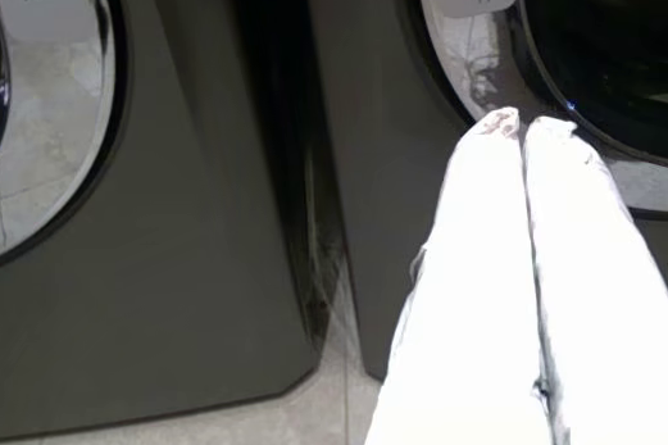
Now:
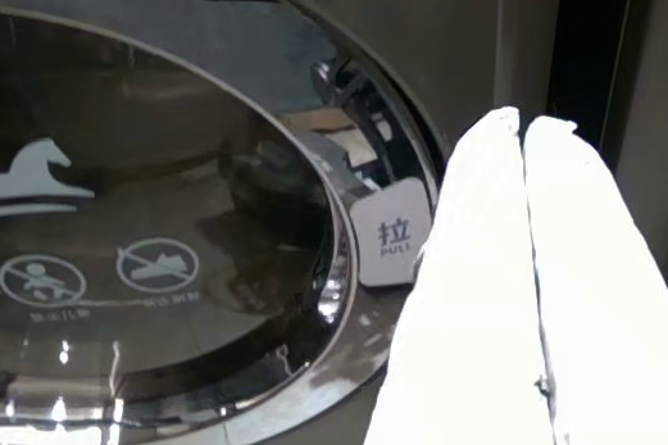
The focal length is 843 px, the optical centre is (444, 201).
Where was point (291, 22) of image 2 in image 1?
out of view
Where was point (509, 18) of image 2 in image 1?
out of view
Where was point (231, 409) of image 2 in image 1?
out of view
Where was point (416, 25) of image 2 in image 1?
out of view
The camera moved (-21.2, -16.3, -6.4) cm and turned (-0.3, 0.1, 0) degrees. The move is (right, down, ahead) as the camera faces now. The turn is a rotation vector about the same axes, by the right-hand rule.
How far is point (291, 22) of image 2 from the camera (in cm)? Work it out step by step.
Match in image 1: out of view, so can't triangulate
Depth ≈ 42.5 cm
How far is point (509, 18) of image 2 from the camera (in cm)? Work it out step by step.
Match in image 1: out of view, so can't triangulate
Depth ≈ 45.2 cm
